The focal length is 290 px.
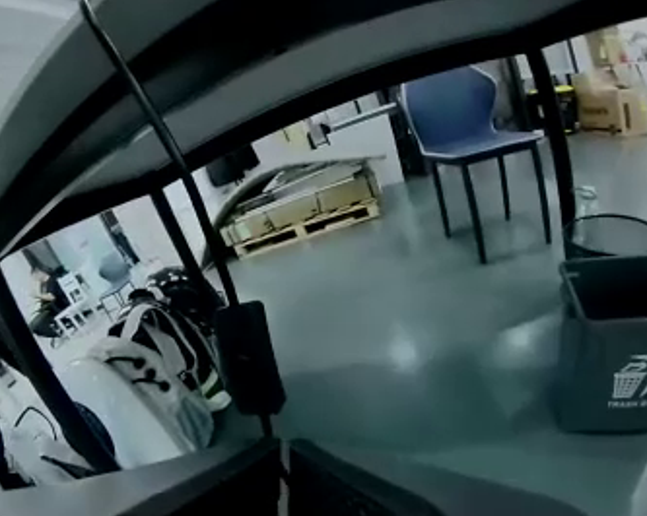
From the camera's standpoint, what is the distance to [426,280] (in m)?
1.140

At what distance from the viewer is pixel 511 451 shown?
45.5cm

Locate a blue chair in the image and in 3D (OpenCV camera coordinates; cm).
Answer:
(484, 123), at (72.0, -60.6, 122.3)

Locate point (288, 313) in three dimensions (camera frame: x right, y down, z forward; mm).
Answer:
(-150, 240, 1257)

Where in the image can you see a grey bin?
(638, 344)

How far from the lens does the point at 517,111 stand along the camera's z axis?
3083 mm

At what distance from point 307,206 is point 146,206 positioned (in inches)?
86.51

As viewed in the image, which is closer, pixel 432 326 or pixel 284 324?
pixel 432 326

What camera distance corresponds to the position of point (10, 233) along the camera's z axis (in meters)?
0.251

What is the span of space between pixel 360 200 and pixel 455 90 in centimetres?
103.8

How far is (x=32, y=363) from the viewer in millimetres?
309

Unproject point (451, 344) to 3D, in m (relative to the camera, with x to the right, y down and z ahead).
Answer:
(0.363, 0.232, 0.782)

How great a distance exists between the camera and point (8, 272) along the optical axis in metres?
3.145

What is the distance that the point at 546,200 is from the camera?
1034 mm

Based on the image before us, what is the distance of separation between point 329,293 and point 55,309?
4.576 m

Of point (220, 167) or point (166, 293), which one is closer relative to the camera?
point (166, 293)

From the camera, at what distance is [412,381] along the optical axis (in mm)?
707

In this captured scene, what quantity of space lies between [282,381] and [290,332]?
268 mm

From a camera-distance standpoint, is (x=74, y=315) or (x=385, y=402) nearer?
(x=385, y=402)
